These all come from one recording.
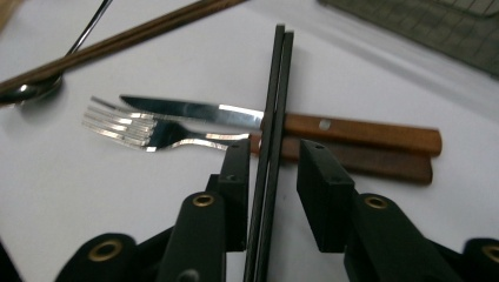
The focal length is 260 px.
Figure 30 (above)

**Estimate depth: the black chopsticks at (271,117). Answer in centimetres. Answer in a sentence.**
Along the camera's viewing axis, the black chopsticks at (271,117) are 15.4 centimeters out.

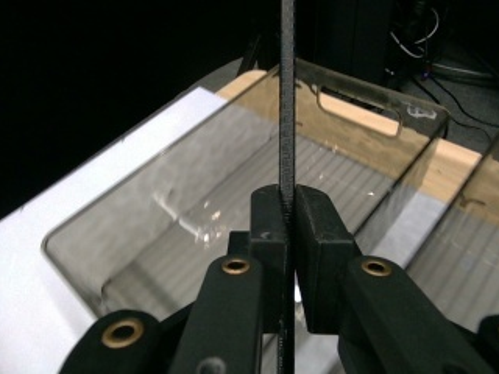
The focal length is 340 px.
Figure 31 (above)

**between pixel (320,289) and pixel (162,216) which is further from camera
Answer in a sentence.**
Looking at pixel (320,289) and pixel (162,216), the one further back is pixel (162,216).

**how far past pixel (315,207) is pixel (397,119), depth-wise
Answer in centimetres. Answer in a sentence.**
From the viewpoint, pixel (397,119) is farther than pixel (315,207) by approximately 19.2 centimeters.

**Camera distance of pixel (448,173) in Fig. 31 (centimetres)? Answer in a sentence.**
The camera's distance to pixel (448,173) in Fig. 31 comes out to 30.1 centimeters.

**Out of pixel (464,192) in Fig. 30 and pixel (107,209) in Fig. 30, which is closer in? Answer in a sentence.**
Between pixel (464,192) in Fig. 30 and pixel (107,209) in Fig. 30, the one that comes first in depth is pixel (464,192) in Fig. 30.

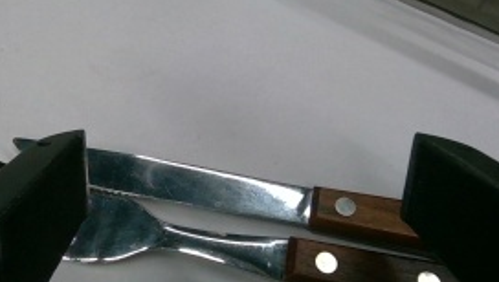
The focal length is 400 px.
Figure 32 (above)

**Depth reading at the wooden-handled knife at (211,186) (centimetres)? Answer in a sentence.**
Measured from the camera, the wooden-handled knife at (211,186) is 13.2 centimeters away.

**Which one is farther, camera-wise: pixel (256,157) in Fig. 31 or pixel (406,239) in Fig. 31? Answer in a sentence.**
Measured from the camera, the farther of pixel (256,157) in Fig. 31 and pixel (406,239) in Fig. 31 is pixel (256,157) in Fig. 31.

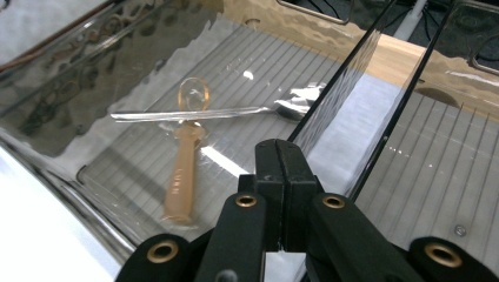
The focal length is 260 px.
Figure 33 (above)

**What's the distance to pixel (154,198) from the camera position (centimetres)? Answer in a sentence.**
The camera sees pixel (154,198) at a depth of 19.8 centimeters.

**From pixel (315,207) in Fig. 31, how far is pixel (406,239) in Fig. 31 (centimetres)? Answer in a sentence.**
The straight-line distance between pixel (315,207) in Fig. 31 and pixel (406,239) in Fig. 31 is 21.2 centimeters.

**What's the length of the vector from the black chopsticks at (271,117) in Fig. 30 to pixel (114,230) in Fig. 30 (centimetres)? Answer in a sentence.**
The actual distance between the black chopsticks at (271,117) in Fig. 30 and pixel (114,230) in Fig. 30 is close to 11.0 centimeters.

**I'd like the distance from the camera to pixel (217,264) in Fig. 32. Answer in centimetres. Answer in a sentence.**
The range from the camera to pixel (217,264) in Fig. 32 is 12.1 centimeters.

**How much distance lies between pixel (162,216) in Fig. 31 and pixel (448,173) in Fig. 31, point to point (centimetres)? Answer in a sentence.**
The distance from pixel (162,216) in Fig. 31 to pixel (448,173) in Fig. 31 is 25.5 centimeters.

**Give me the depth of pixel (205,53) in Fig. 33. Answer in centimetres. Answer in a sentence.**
Pixel (205,53) in Fig. 33 appears at a camera distance of 27.4 centimeters.

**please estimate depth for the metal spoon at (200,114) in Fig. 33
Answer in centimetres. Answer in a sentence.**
The image puts the metal spoon at (200,114) in Fig. 33 at a depth of 23.7 centimeters.

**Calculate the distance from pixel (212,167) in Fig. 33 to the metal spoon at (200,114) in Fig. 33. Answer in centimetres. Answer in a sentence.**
The Euclidean distance from pixel (212,167) in Fig. 33 to the metal spoon at (200,114) in Fig. 33 measures 5.6 centimeters.

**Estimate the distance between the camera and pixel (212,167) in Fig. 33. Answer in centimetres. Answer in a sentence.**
The camera sees pixel (212,167) in Fig. 33 at a depth of 20.9 centimeters.

